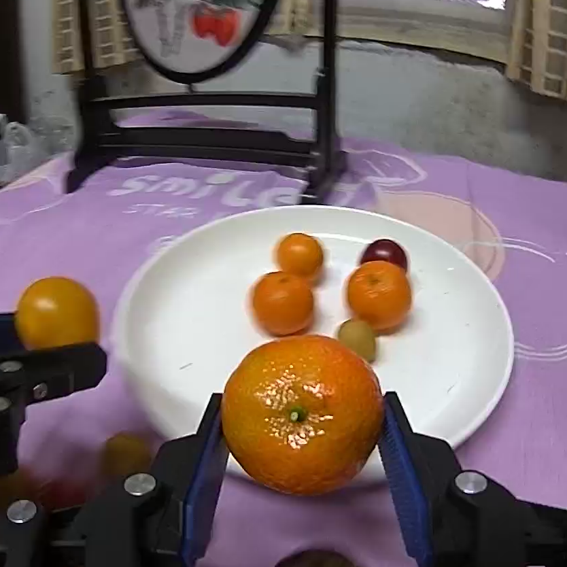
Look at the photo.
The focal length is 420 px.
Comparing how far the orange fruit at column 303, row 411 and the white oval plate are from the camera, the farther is the white oval plate.
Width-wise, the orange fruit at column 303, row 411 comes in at 0.042 metres.
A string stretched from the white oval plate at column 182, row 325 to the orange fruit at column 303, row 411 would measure 0.203 metres.
